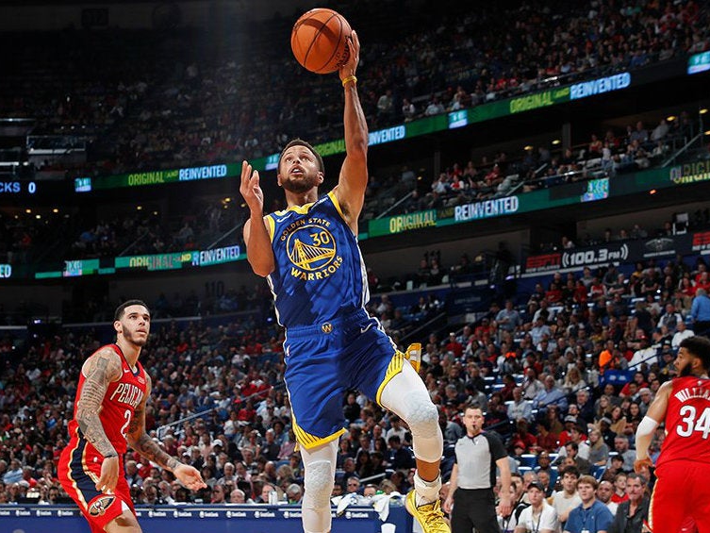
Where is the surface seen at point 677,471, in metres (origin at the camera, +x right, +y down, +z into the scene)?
(2.42, 1.54, 7.73)

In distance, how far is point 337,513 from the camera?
39.6 feet

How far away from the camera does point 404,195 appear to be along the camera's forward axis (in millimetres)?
32586

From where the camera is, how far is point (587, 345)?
20.5 m

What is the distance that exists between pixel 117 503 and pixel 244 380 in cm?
2028

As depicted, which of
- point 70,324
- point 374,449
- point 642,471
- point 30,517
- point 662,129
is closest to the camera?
point 642,471

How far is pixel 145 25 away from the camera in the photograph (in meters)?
46.9

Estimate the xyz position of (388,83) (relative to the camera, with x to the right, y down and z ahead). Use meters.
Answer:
(1.14, -6.33, 35.39)

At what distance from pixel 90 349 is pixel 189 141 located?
8801 millimetres

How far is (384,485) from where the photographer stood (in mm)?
15534

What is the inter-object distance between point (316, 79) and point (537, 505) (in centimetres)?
2794

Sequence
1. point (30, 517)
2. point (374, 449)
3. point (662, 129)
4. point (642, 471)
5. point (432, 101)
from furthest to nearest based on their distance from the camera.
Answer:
point (432, 101) > point (662, 129) > point (374, 449) > point (30, 517) > point (642, 471)

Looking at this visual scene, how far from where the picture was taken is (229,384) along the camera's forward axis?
27730 millimetres

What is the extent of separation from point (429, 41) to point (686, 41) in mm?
12292

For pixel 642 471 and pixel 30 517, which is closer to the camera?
pixel 642 471

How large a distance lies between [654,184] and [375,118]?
11168 millimetres

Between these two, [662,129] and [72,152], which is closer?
[662,129]

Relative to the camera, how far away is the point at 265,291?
114ft

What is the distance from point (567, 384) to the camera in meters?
19.2

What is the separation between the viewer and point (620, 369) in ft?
61.7

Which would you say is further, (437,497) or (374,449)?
(374,449)

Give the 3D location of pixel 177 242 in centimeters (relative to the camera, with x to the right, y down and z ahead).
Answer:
(-638, -85, 3659)

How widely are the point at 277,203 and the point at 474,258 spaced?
8203 millimetres
